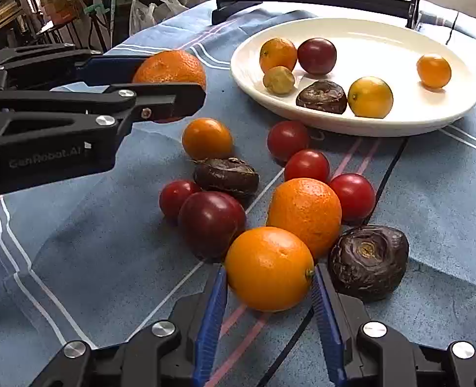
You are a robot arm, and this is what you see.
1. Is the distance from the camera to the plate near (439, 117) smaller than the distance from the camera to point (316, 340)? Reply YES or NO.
NO
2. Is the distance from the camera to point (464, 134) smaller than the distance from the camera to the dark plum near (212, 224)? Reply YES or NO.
NO
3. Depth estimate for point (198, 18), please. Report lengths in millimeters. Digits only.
517
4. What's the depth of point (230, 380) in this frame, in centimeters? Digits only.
12.8
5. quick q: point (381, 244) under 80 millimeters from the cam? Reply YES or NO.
NO
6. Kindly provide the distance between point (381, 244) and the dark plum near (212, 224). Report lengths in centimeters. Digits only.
9.1
